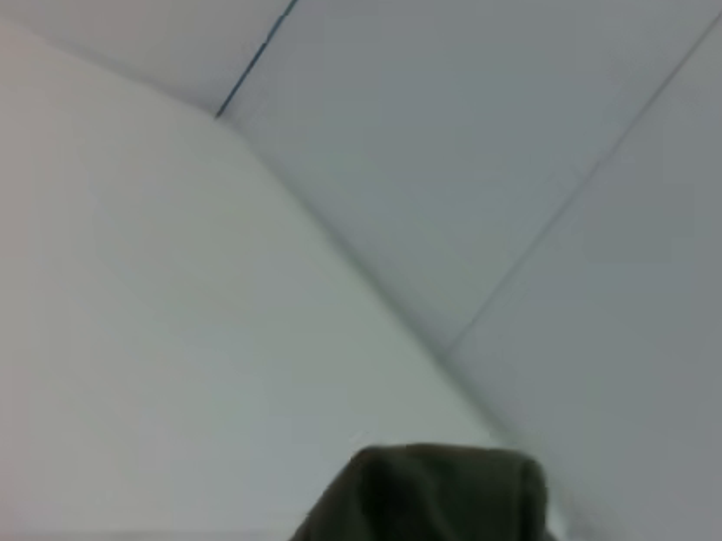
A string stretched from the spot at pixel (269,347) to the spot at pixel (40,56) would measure 37.1 cm.
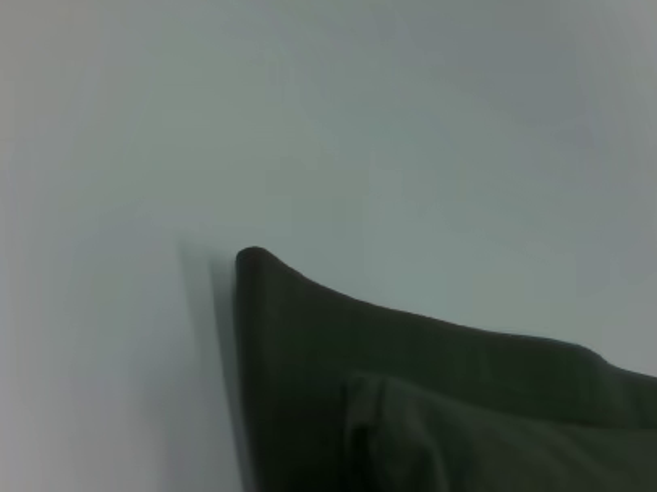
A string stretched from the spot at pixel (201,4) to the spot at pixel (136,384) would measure 16.2 cm.
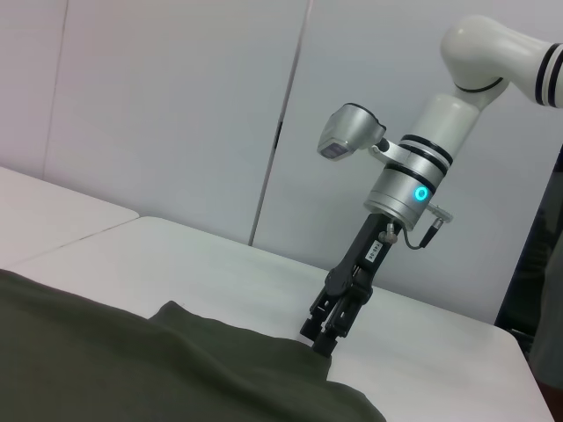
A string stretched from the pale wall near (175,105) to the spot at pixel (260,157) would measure 15.5 cm.
